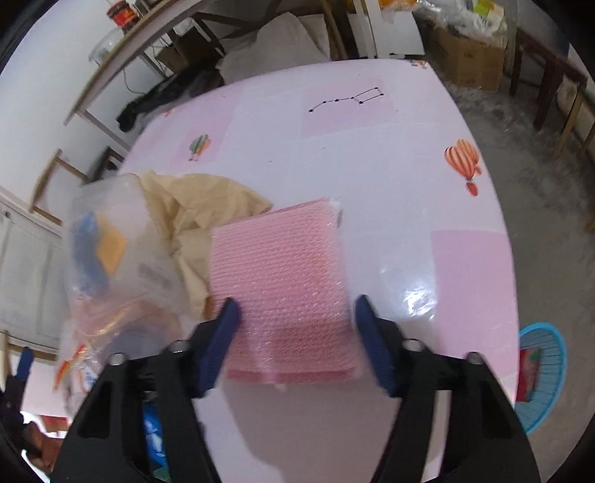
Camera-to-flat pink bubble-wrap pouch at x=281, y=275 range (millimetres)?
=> 128
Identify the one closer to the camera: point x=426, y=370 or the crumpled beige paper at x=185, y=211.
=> point x=426, y=370
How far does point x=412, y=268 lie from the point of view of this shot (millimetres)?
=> 127
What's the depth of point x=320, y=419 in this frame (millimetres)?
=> 111
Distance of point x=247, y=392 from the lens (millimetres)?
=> 133
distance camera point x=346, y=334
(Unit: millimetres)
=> 111
